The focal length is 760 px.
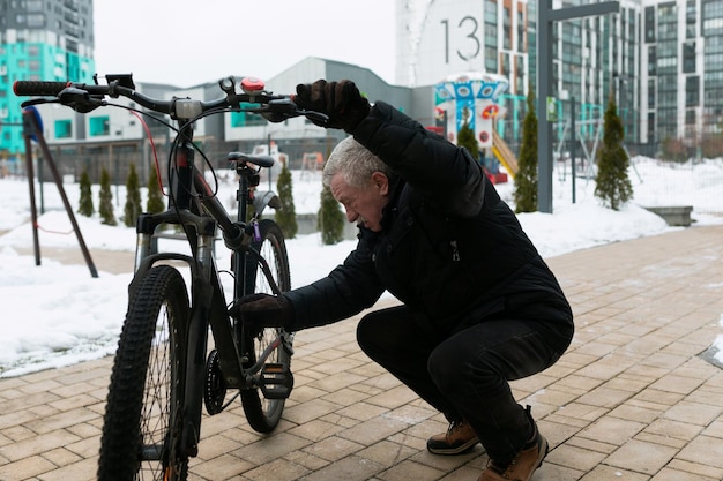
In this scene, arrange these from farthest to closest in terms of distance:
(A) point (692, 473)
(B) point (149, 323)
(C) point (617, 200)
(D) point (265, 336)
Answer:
(C) point (617, 200) > (D) point (265, 336) > (A) point (692, 473) > (B) point (149, 323)

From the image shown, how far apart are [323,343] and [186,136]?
2853 millimetres

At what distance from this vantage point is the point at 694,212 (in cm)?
1673

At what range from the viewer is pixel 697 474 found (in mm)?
2604

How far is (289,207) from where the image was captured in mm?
13445

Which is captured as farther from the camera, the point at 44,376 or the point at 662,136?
the point at 662,136

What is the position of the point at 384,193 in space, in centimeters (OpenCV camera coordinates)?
(7, -15, 245)

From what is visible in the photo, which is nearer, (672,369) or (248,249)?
(248,249)

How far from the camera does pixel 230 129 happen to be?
159ft

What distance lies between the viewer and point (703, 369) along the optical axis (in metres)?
3.97

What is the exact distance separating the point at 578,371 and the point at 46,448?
2.57 meters

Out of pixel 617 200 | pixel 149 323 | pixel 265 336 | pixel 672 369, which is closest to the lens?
pixel 149 323

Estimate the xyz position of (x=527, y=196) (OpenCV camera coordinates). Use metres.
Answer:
(2.98, -0.79, 13.68)

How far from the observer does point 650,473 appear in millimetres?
2625

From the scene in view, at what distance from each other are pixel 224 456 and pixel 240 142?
97.1ft

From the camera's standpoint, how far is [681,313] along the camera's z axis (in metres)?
5.50

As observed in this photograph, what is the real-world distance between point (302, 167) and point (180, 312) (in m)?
18.7

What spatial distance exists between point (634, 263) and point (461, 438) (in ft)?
19.9

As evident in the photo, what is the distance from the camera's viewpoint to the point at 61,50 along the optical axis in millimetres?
77688

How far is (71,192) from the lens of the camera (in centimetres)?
2758

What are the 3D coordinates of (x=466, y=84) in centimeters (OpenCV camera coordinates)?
(324, -483, 2361)

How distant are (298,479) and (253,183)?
117 cm

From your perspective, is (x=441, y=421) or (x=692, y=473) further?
(x=441, y=421)
